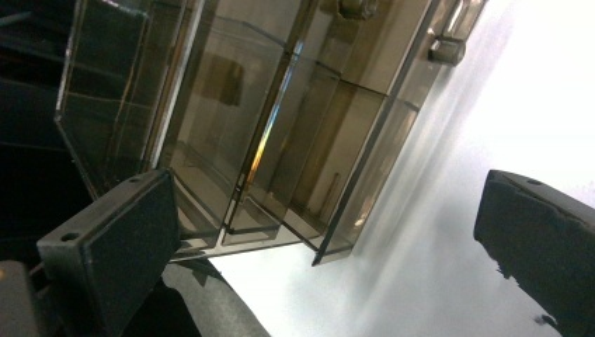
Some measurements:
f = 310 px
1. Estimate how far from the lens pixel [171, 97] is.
roughly 3.3 in
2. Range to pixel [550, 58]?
roughly 4.4 in
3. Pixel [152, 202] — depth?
roughly 2.9 in
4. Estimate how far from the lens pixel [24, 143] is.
roughly 28.7 in
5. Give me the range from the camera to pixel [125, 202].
roughly 2.6 in
